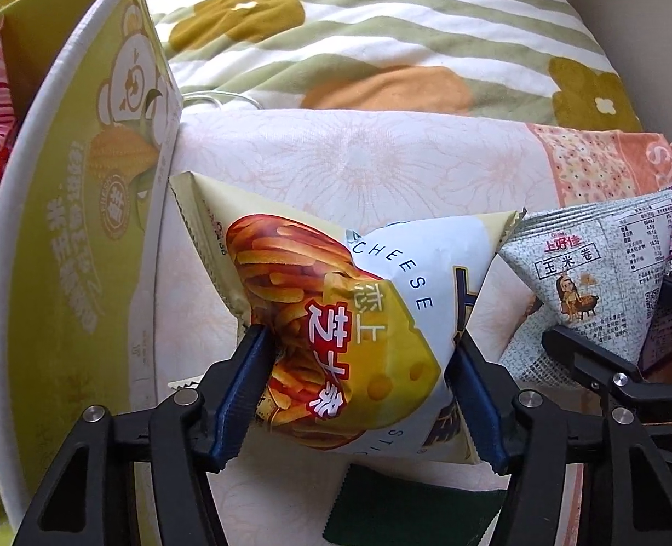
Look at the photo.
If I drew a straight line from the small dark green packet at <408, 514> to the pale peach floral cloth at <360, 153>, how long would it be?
8.4 inches.

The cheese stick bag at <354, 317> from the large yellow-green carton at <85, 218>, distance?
4.1 inches.

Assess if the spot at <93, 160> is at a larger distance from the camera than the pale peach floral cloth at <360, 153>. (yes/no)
No.

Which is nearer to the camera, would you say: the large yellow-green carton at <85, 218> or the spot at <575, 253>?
The large yellow-green carton at <85, 218>.

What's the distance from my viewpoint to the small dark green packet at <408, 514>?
5.7 inches.

